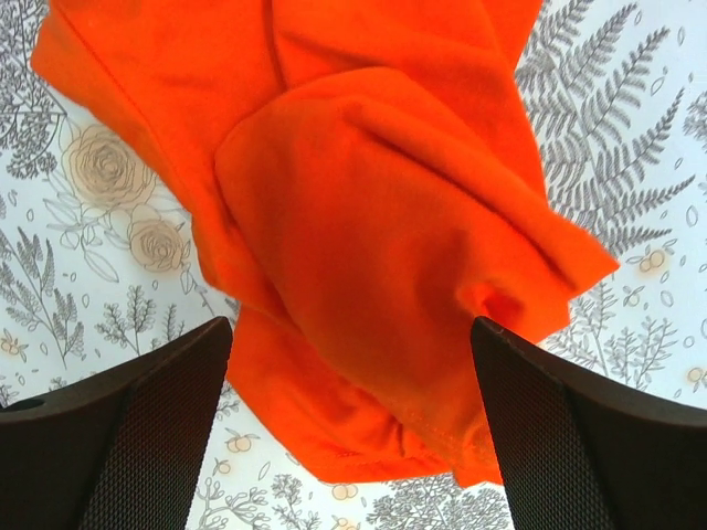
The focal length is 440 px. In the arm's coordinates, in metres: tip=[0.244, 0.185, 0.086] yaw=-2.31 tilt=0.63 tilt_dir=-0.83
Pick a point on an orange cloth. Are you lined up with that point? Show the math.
Orange cloth: at (345, 144)
Going straight down, the gripper lands at: (347, 306)
Offset right in the picture: about 0.000 m
Offset up in the picture: about 0.061 m
Picture right, in the arm's axes = (cos(yaw), sin(yaw)) = (cos(-2.31), sin(-2.31)) = (-0.674, -0.739)
Picture up, in the arm's axes = (-sin(yaw), cos(yaw)) = (0.739, -0.674)
Move = offset right * picture right + offset up * picture up = 0.000 * (-0.674, -0.739) + 0.061 * (0.739, -0.674) = (0.045, -0.041) m
New position = tip + move = (0.244, 0.185) + (0.045, -0.041) = (0.289, 0.144) m
Length of the move = sqrt(0.045^2 + (-0.041)^2) = 0.061 m
Lined up (within 0.02 m)? 0.061 >= 0.02, so no
